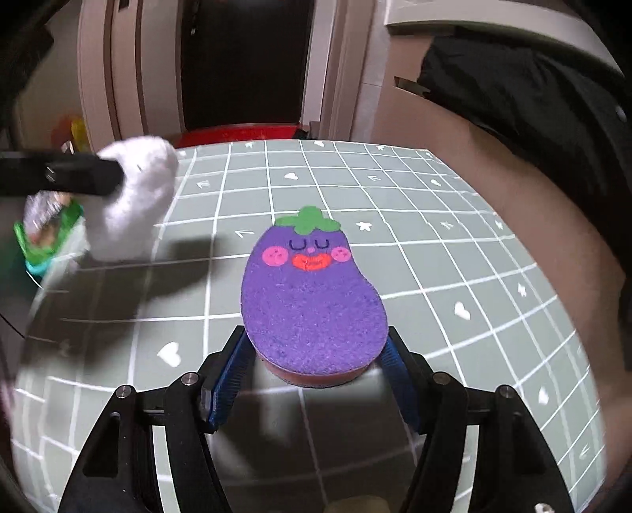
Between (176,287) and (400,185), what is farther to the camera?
(400,185)

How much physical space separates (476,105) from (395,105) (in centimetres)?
30.3

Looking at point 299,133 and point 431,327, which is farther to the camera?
point 299,133

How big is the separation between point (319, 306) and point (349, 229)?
10.6cm

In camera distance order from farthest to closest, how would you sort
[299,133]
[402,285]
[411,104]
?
[299,133]
[411,104]
[402,285]

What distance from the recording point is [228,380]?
81mm

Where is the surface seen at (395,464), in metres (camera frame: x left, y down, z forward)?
(-0.041, 0.100, 0.088)

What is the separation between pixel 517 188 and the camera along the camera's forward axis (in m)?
0.227

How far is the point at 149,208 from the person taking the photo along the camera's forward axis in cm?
9.6

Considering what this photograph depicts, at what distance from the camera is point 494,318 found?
152 mm

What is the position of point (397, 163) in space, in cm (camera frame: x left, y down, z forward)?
(-11.9, -15.0, 31.2)

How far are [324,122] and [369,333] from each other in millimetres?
742

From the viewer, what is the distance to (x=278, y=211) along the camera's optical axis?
0.206 metres

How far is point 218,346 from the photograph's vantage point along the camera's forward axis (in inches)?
4.89

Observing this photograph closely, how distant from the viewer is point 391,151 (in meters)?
0.342

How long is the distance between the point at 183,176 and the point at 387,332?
27.2 centimetres

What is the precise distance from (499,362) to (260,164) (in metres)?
0.308

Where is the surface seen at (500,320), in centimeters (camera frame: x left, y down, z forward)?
(-15.0, 4.2, 15.1)

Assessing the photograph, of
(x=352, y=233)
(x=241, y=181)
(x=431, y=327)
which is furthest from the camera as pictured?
(x=241, y=181)

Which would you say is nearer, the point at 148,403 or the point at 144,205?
the point at 148,403

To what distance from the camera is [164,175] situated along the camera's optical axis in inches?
3.76

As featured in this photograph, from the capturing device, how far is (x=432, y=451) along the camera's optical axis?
44 mm
